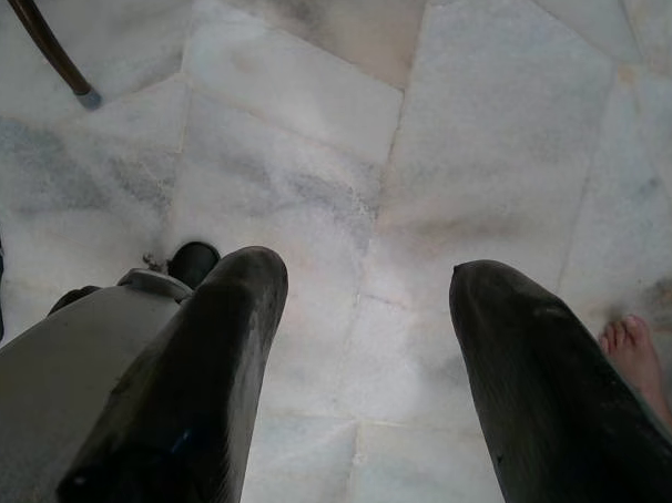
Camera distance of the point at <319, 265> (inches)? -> 25.5 in
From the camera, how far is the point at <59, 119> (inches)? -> 22.7 in
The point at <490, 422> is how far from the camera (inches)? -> 3.2 in
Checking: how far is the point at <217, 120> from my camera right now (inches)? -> 23.8 in
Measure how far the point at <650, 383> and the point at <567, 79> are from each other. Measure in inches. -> 19.1 in
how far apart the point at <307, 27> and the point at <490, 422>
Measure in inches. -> 25.1 in
